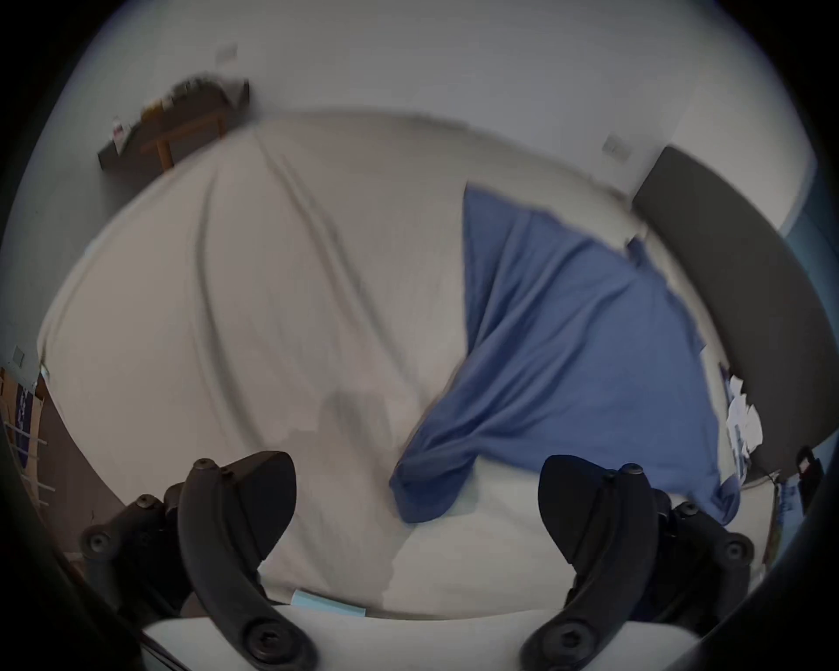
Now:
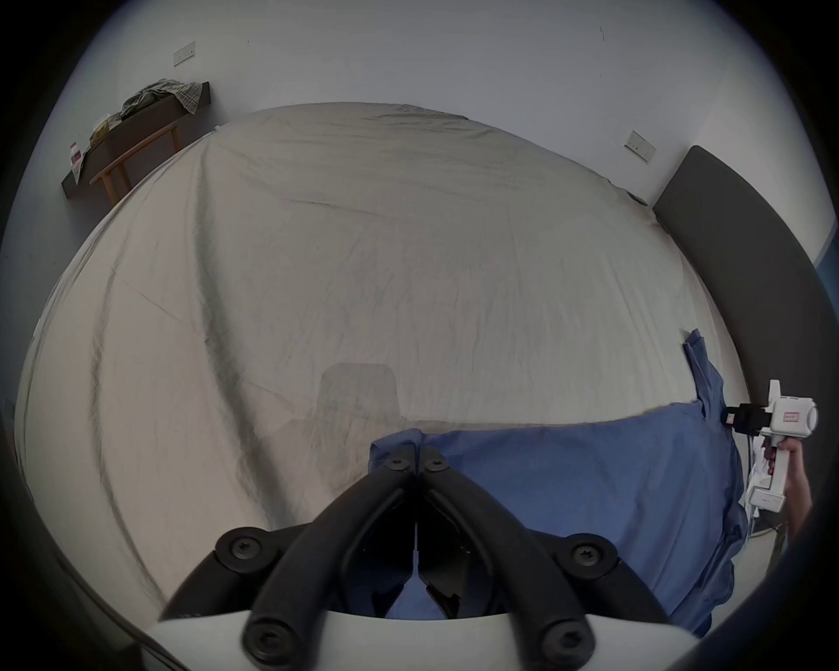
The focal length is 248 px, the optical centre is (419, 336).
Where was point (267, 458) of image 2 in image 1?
[352, 243]
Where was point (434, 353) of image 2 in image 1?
[439, 217]
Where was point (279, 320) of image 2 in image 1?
[357, 200]
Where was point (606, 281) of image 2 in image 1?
[557, 216]
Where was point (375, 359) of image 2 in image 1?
[410, 215]
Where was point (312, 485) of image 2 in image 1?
[376, 252]
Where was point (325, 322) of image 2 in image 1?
[383, 202]
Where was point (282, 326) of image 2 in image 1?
[359, 202]
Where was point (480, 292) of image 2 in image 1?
[465, 202]
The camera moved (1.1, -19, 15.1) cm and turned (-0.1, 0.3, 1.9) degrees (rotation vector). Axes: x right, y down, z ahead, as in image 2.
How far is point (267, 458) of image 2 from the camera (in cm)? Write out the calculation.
In image 1: (352, 243)
Lens distortion: too large to triangulate
Depth by eye ≈ 12.9 cm
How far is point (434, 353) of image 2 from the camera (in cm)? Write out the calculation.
In image 1: (439, 217)
Lens distortion: too large to triangulate
Depth by eye ≈ 18.8 cm
